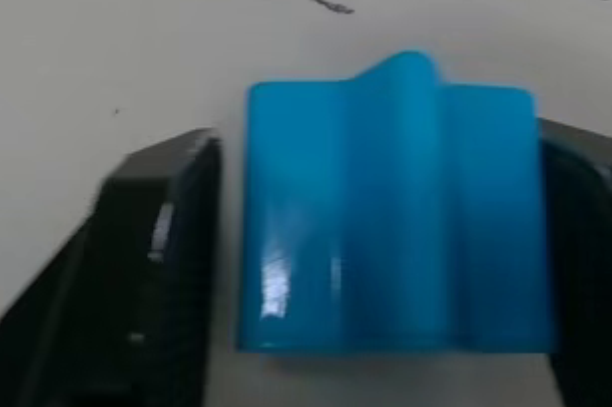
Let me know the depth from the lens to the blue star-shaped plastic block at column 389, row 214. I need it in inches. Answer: Estimated at 3.1 in.
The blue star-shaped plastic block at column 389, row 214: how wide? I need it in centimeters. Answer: Somewhere near 3.3 cm.
